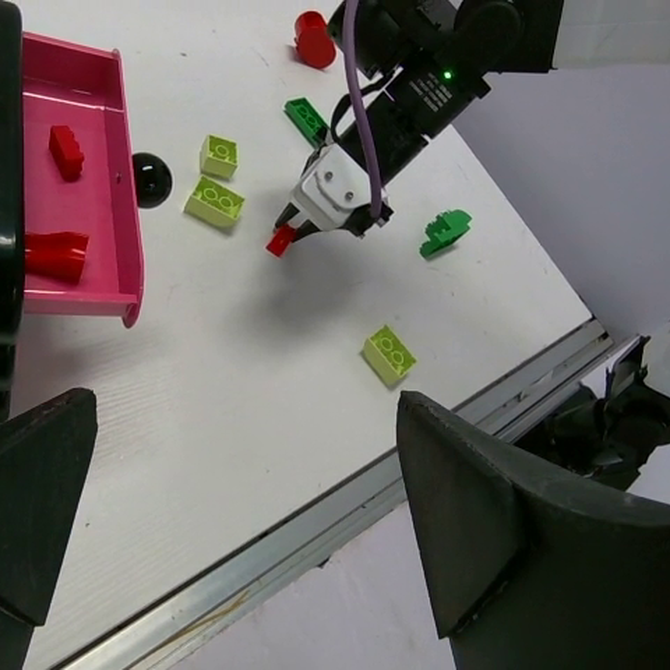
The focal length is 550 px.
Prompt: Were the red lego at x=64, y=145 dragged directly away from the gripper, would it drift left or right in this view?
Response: Left

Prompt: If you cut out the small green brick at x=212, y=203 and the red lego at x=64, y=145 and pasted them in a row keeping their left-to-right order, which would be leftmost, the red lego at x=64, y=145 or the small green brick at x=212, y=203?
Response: The red lego

